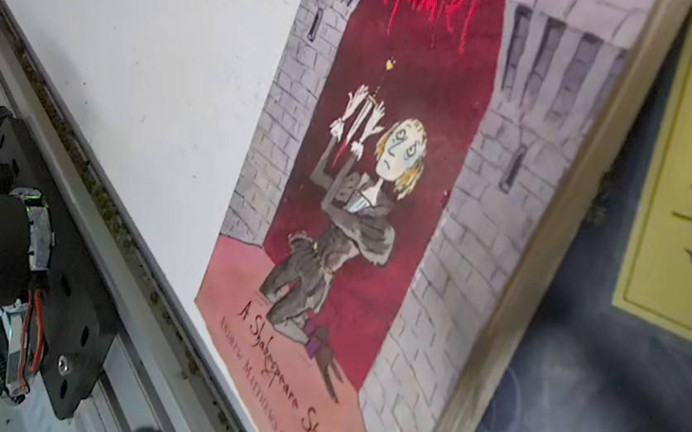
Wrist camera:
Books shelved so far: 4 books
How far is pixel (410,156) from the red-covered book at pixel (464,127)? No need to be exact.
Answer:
Roughly 21 mm in a straight line.
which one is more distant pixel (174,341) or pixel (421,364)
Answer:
Pixel (174,341) is more distant.
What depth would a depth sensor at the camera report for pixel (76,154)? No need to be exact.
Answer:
Roughly 361 mm from the viewpoint.
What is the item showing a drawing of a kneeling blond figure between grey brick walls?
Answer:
It is a book with an illustrated cover.
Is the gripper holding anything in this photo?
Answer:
I can't tell, because no gripper fingers can be clearly seen holding anything.
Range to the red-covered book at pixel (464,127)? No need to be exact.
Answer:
146 mm from the camera.
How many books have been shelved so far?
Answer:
4 books
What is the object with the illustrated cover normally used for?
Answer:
Reading a story
